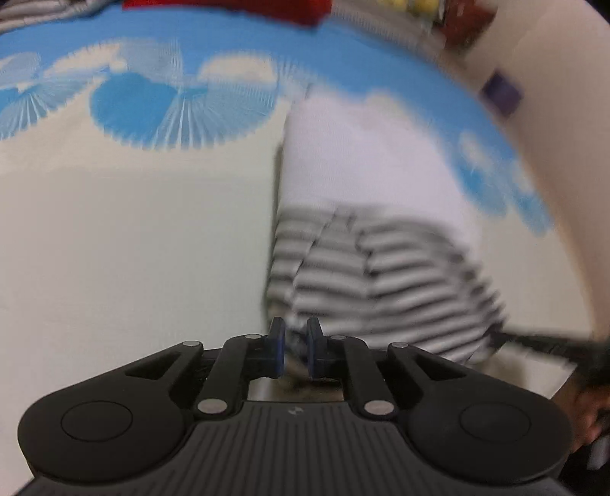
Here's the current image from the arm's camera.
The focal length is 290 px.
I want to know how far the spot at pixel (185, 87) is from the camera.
32.9 cm
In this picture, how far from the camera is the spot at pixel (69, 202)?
20.1 cm
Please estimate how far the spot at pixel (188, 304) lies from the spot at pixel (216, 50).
47.8 cm
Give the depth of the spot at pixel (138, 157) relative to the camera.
24.9 cm
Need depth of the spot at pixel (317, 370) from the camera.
9.9 cm
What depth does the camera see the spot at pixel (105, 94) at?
27.6 cm
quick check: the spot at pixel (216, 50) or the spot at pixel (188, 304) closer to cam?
the spot at pixel (188, 304)
